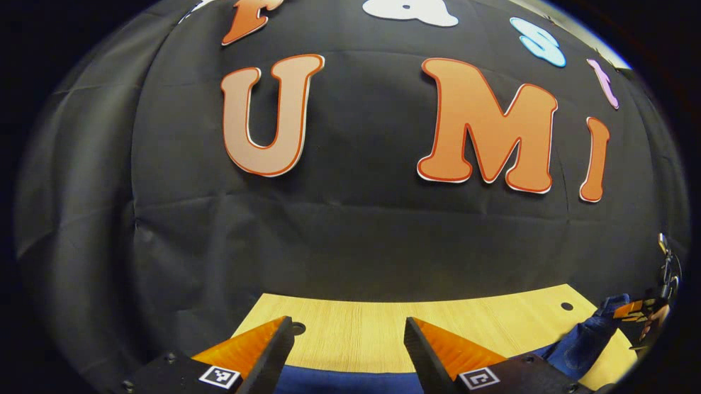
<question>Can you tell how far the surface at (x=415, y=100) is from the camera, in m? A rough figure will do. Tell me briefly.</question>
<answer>Depth: 0.39 metres.</answer>
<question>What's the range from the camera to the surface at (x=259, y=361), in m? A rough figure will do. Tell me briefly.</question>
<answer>It's roughly 0.07 metres from the lens.</answer>
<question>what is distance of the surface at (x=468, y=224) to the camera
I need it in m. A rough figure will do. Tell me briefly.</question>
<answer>Around 0.47 metres.</answer>
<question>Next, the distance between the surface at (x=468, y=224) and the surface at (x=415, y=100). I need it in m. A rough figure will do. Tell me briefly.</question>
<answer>0.33 metres or so.</answer>
